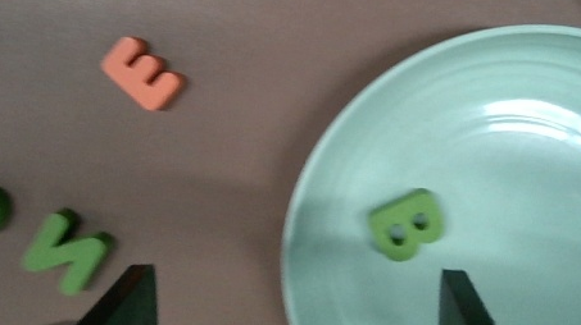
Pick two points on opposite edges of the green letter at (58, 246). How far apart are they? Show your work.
True size ≈ 3.1 cm
Edge pixels: (38, 233), (95, 270)
Size in pixels = √((95 − 38)² + (270 − 233)²) = 68 px
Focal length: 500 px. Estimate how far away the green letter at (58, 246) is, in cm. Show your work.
Distance = focal length × true size ÷ size in pixels = 500 × 3.1 ÷ 68 = 22.8 cm
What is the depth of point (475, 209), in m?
0.223
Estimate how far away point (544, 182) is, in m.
0.220
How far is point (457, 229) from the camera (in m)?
0.224
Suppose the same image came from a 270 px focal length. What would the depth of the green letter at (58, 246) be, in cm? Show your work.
Distance = focal length × true size ÷ size in pixels = 270 × 3.1 ÷ 68 = 12.3 cm
